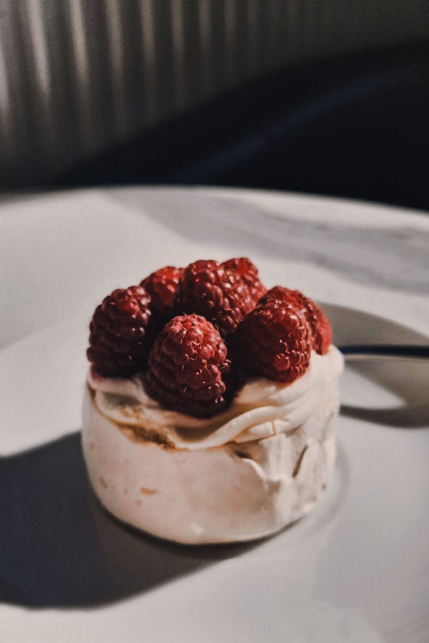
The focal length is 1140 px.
* **the raspberry located at (190, 366) width estimate (cm):** 1.9
* **the dessert located at (210, 404) width (cm):** 6.2
